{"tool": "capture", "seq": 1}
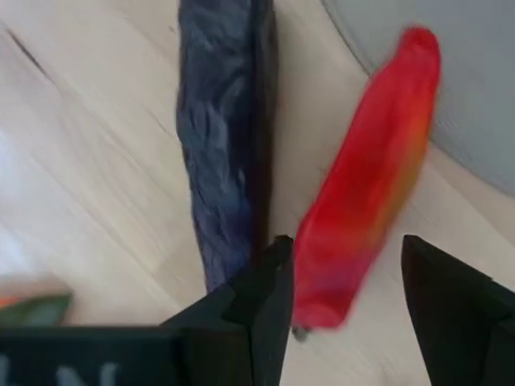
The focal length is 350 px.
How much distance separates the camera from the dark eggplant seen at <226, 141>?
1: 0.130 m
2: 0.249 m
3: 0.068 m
1
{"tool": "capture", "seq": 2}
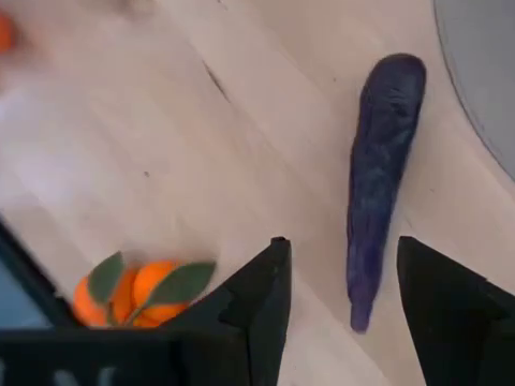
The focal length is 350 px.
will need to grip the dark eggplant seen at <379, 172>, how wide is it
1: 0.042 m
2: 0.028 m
2
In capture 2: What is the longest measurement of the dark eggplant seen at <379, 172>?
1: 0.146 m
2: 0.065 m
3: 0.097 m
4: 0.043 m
1
